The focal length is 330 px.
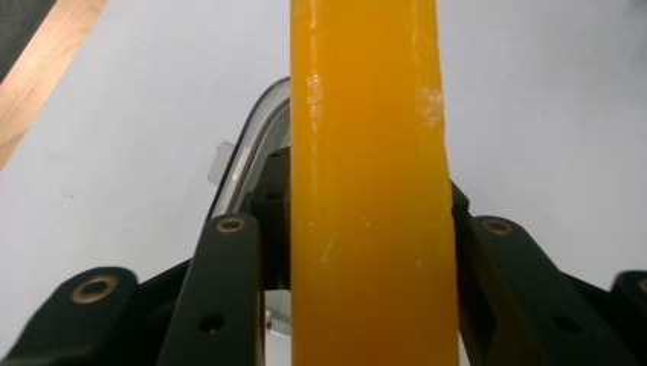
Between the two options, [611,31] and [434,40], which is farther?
[611,31]

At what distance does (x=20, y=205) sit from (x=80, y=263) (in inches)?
2.37

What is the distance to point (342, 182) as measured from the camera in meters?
0.07

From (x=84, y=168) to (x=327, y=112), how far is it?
222mm

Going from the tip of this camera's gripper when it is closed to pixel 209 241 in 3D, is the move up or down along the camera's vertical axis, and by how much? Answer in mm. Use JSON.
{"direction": "down", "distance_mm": 17}

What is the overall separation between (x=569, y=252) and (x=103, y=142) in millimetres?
312

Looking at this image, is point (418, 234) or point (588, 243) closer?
point (418, 234)

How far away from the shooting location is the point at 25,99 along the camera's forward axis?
25.8 centimetres

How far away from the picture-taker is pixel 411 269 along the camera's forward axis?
6.9 cm

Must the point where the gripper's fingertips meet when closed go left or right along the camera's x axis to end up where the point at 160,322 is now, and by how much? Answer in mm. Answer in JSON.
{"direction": "left", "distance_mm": 37}

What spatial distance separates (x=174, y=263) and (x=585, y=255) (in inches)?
9.93

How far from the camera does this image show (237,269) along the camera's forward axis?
63mm

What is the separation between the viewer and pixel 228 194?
150 millimetres

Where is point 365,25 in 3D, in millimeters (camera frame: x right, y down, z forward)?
(10, -36, 76)

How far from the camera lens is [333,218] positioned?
7.0 centimetres

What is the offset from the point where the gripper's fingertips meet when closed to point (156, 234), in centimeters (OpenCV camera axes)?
(-11.2, 3.7, 10.4)

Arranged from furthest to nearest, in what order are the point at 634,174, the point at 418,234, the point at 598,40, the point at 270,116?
the point at 598,40 > the point at 634,174 > the point at 270,116 > the point at 418,234

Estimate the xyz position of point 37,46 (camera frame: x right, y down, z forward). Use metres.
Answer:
(-0.234, -0.112, 0.269)

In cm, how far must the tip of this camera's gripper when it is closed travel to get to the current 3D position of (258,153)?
7.9

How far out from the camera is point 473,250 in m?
0.07

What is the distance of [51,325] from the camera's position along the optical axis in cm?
5.2

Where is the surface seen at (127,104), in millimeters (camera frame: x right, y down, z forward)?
(-139, -56, 233)

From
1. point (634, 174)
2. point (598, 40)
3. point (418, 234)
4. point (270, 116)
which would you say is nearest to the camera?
point (418, 234)

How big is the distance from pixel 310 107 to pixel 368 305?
0.04 meters

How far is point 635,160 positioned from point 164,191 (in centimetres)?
30.6

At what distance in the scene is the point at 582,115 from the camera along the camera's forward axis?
219mm
